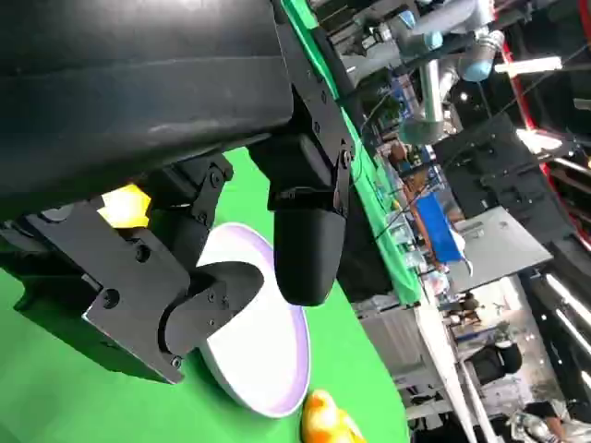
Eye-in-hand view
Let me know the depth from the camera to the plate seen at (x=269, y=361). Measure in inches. 14.7 inches.
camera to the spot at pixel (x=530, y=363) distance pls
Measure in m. 3.420 meters.
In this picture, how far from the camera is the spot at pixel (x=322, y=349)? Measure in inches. 20.6 inches.
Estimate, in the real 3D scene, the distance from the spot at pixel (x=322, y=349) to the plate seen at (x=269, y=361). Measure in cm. 16.7 centimeters.
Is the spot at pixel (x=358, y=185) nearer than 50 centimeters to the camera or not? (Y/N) N.
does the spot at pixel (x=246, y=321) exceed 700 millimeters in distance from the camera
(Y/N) N.
